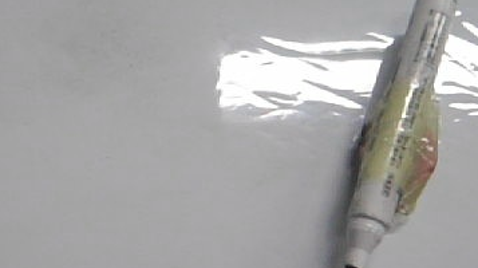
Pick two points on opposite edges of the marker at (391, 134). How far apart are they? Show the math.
Actual size ≈ 2.7 cm
Opposite edges: (365, 130), (437, 142)
Size in pixels = √((437 − 365)² + (142 − 130)²) = 73 px
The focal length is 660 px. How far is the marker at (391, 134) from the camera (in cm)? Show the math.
Distance from the camera = focal length × actual size / size in pixels = 660 × 2.7 / 73 = 24.4 cm
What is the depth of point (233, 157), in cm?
26.5
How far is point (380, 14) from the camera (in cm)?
28.7
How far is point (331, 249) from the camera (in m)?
0.255
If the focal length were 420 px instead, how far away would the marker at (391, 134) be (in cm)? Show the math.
Distance from the camera = focal length × actual size / size in pixels = 420 × 2.7 / 73 = 15.5 cm
